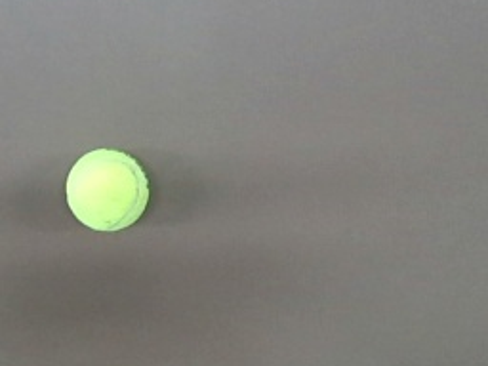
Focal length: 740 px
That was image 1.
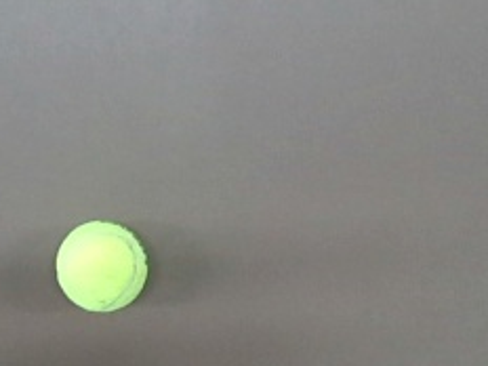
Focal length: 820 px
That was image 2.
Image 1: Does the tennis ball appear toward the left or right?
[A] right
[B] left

B

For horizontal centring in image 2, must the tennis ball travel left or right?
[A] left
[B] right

B

